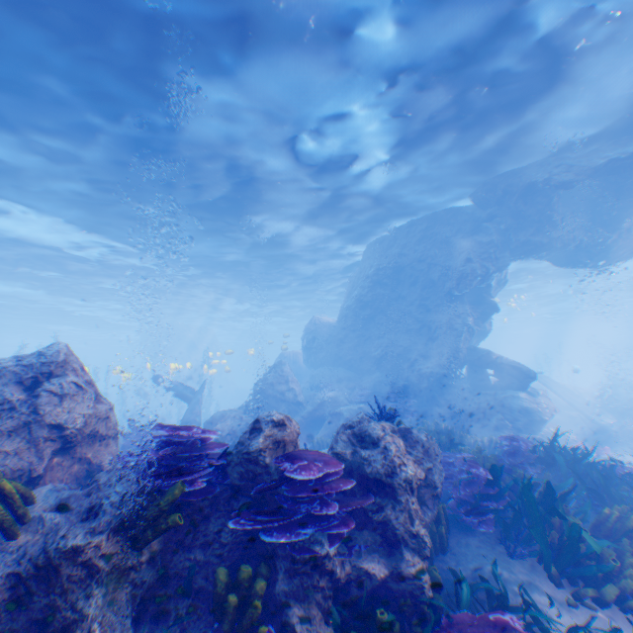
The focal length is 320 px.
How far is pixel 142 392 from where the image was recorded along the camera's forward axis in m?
42.5

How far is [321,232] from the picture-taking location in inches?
760

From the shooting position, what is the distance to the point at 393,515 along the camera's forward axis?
14.4 feet

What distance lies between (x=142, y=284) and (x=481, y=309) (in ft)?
89.2

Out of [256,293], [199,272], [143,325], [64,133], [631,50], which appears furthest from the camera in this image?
[143,325]

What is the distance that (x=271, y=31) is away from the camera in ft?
26.4

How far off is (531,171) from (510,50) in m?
6.04

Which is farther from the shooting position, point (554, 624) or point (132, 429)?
point (132, 429)

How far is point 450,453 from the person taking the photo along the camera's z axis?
7.01 metres

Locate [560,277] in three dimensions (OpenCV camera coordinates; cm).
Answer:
(2290, -367, 2973)

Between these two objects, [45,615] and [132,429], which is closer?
[45,615]

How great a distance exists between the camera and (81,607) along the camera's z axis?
10.0ft

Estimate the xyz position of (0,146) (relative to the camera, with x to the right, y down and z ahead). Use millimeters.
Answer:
(-11677, -6268, 11695)

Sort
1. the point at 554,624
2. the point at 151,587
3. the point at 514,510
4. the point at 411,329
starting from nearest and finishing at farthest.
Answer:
the point at 151,587 < the point at 554,624 < the point at 514,510 < the point at 411,329

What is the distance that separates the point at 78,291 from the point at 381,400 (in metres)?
29.9

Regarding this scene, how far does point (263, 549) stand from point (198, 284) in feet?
89.9

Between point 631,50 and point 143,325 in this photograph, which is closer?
point 631,50

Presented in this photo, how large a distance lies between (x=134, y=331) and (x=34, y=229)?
40.7 m

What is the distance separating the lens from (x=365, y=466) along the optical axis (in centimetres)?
458

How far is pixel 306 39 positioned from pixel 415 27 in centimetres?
281

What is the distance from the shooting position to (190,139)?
38.1 ft

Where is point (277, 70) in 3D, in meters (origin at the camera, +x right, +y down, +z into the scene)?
(-1.12, -7.06, 9.09)

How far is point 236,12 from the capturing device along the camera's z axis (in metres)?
7.62
